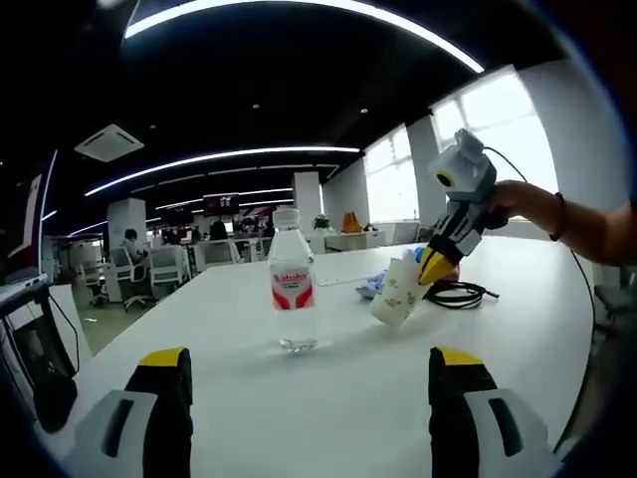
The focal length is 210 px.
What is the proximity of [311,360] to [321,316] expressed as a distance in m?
0.134

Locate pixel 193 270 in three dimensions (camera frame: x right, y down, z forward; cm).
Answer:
(-229.7, 31.3, 352.5)

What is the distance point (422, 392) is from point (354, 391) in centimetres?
6.7

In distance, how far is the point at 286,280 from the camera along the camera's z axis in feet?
0.762

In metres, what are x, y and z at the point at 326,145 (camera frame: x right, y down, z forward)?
(0.266, -2.437, 4.340)

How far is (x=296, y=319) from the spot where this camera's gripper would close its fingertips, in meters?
0.122

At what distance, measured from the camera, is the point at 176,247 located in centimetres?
258.0

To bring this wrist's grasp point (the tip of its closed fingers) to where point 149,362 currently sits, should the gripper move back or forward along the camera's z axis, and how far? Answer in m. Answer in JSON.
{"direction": "back", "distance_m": 0.057}

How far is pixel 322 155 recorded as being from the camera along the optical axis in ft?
16.293

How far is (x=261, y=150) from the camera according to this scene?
13.015 ft

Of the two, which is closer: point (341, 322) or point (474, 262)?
point (341, 322)

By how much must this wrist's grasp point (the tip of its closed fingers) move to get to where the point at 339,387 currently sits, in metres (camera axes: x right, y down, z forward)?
(0.027, 0.084, 0.056)

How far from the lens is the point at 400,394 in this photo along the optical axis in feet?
0.507

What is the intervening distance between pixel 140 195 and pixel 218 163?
264.6cm

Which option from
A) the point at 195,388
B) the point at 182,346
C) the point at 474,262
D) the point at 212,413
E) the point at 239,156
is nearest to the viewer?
the point at 212,413

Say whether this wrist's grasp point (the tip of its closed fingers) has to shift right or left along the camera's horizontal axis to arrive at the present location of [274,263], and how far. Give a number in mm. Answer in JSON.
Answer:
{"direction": "left", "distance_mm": 43}

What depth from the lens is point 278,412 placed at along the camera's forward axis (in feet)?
0.490

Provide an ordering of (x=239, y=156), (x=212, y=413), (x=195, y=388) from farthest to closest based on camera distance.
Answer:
(x=239, y=156) > (x=195, y=388) > (x=212, y=413)

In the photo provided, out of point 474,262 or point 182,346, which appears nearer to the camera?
point 182,346

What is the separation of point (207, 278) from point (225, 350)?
59.5cm

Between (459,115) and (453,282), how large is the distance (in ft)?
9.415

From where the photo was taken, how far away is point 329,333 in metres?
0.302

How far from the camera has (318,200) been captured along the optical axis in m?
5.752

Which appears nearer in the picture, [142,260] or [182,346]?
[182,346]

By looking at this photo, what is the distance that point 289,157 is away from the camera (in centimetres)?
486.2

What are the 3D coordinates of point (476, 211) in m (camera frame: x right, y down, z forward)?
(0.201, -0.053, 0.204)

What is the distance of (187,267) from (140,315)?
1.305 metres
